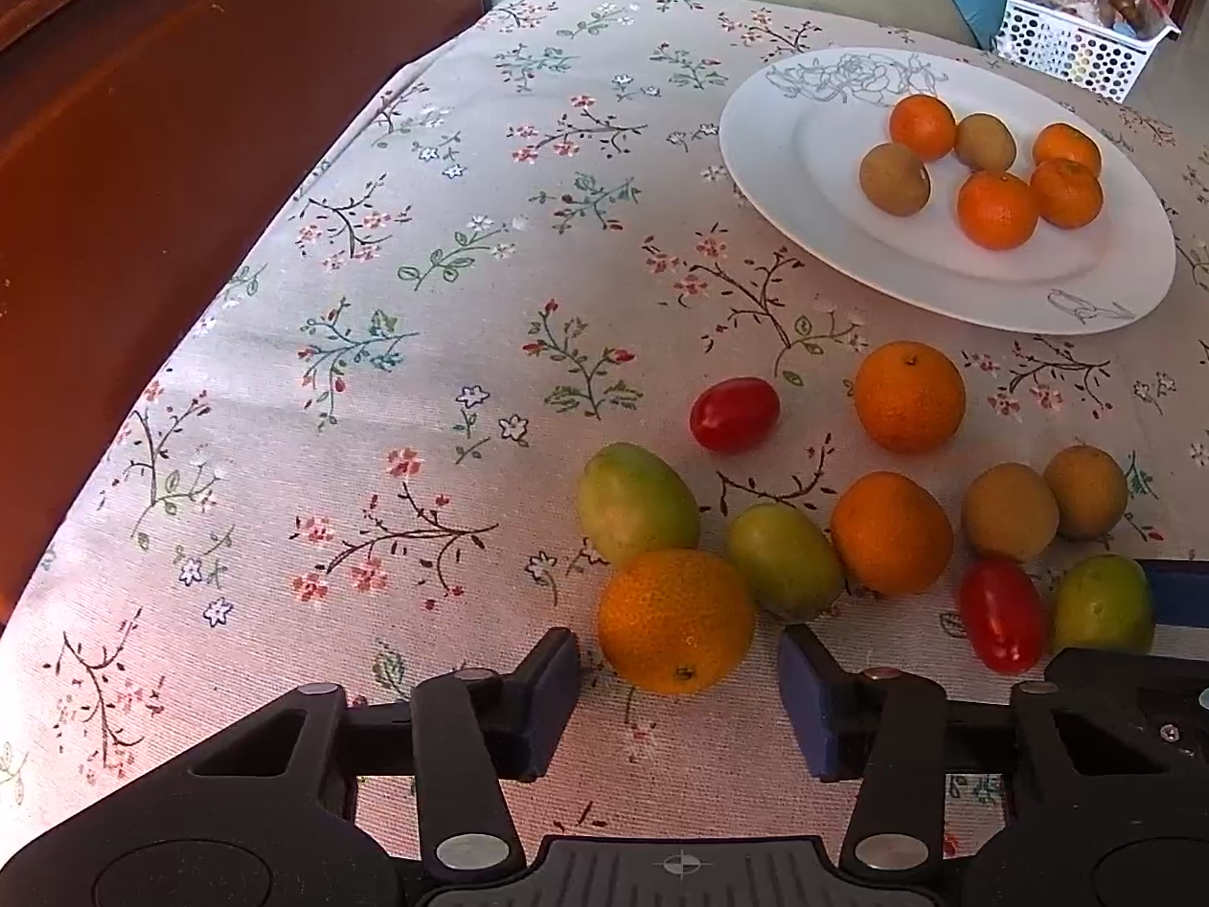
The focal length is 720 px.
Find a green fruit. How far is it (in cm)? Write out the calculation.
Position in the image: (637, 507)
Edges: (577, 515), (687, 486)
Apparent size = sqrt((687 - 577)^2 + (515 - 486)^2) = 114 px
Real size: about 2.8 cm
Distance from the camera = focal length * real size / apparent size = 720 * 2.8 / 114 = 17.7 cm
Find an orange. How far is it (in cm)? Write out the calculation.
Position in the image: (909, 391)
Edges: (909, 341), (909, 452)
Apparent size = 452 - 341 = 111 px
Real size: about 3.1 cm
Distance from the camera = focal length * real size / apparent size = 720 * 3.1 / 111 = 20.1 cm
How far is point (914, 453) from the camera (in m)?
0.20
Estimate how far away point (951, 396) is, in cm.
19.1
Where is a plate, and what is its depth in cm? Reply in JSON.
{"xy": [797, 126], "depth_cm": 28.4}
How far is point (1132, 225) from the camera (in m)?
0.26
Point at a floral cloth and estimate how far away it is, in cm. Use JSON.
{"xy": [510, 278], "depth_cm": 24.3}
